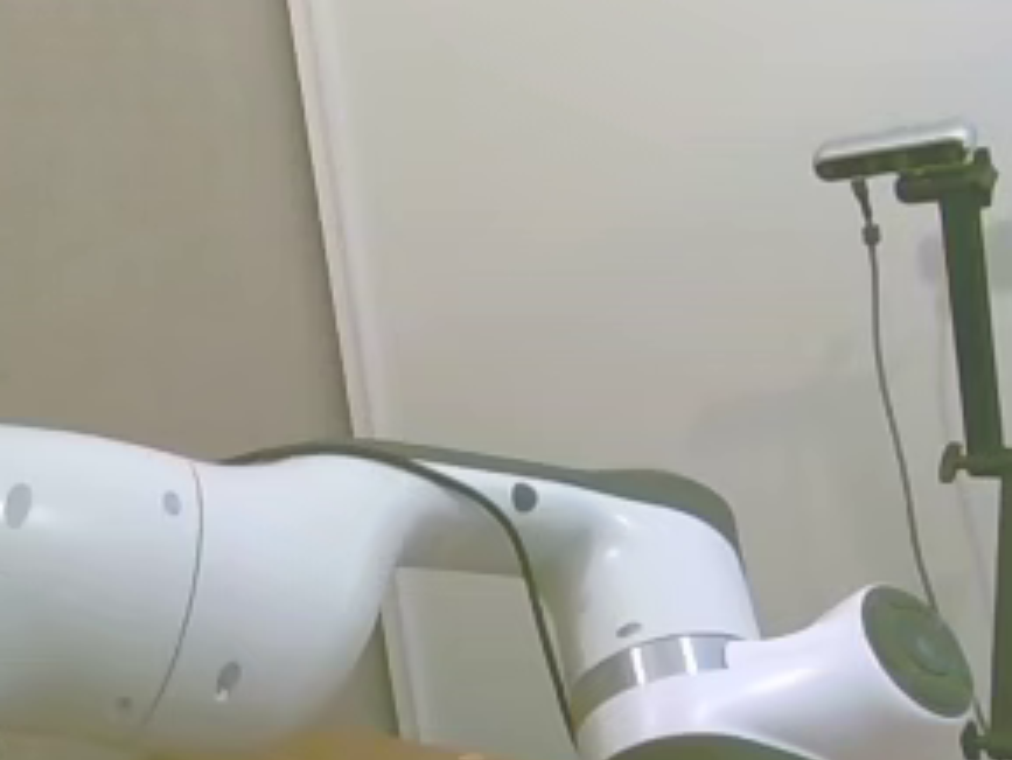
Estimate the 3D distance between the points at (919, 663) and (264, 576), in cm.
29.9
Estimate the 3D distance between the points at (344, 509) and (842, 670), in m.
0.232
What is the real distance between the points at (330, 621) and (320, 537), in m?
0.031
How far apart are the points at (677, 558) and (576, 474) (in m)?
0.061
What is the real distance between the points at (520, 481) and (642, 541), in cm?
6.6
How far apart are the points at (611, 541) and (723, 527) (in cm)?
6.4
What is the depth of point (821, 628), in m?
0.603
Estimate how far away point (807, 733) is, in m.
0.592
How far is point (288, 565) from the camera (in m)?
0.467
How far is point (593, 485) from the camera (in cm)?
64.3
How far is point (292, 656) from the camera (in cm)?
46.4
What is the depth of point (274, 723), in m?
0.474
